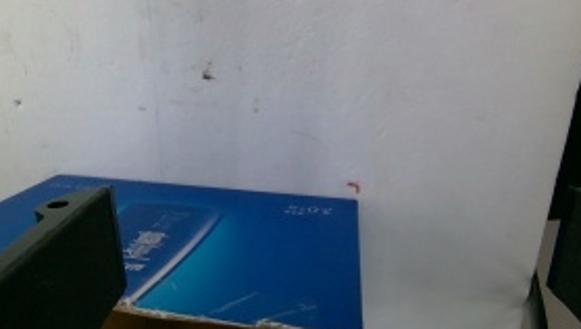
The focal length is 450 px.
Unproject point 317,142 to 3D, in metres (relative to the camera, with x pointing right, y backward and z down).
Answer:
(0.020, -0.338, -0.016)

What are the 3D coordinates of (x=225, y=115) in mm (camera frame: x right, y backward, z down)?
(-48, -339, -36)

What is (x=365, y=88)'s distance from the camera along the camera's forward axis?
0.323 meters

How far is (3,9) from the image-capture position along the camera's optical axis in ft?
1.097

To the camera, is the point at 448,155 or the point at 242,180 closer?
the point at 448,155

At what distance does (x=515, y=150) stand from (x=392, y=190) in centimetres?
9.2

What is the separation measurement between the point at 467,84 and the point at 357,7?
93 millimetres

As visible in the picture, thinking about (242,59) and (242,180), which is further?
(242,180)

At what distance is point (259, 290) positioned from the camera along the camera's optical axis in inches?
8.71

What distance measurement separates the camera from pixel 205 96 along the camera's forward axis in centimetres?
33.7

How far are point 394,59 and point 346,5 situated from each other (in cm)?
4.9

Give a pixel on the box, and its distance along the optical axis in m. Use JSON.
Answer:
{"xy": [250, 255], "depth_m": 0.257}

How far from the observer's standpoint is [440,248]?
1.156 ft

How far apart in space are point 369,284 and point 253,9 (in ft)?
0.754

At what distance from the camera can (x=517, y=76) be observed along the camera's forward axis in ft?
1.018

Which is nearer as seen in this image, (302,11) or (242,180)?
(302,11)

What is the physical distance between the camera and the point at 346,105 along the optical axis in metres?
0.328

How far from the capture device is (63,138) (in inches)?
14.11
